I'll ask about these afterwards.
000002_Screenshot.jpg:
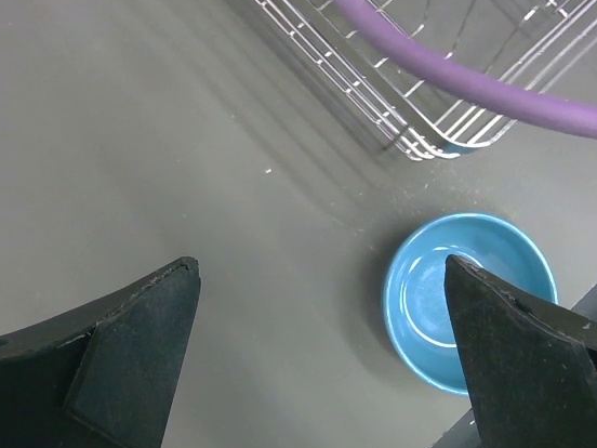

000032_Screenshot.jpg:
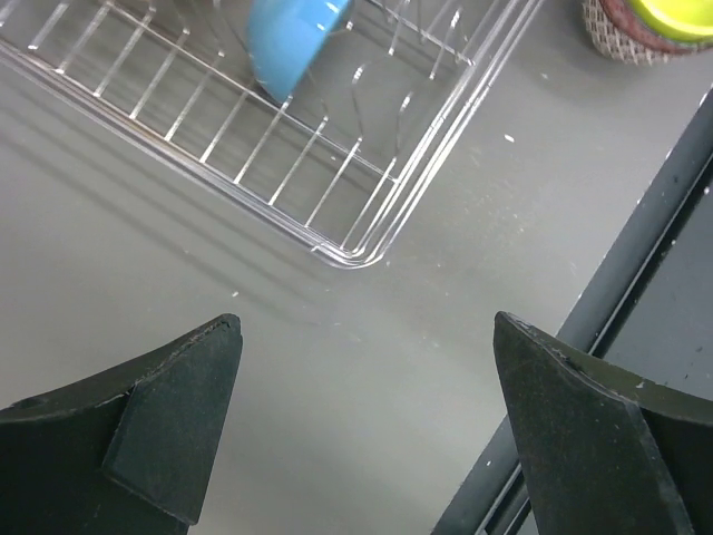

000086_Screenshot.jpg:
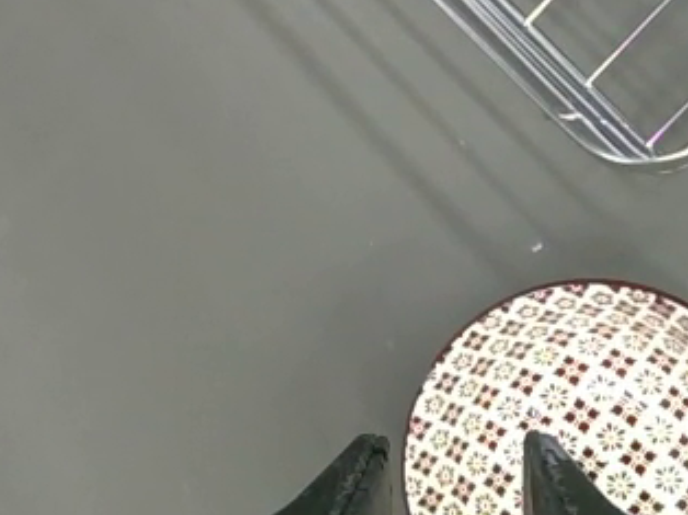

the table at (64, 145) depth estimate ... 40.2cm
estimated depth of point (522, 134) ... 31.7cm
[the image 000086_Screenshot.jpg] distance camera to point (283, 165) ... 35.7cm
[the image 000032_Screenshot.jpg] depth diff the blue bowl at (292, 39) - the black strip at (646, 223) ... -10.2cm
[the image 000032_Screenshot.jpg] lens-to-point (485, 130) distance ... 35.0cm
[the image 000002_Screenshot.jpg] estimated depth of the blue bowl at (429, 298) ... 30.3cm
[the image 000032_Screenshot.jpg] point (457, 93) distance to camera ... 34.9cm
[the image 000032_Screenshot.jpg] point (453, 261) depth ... 34.2cm
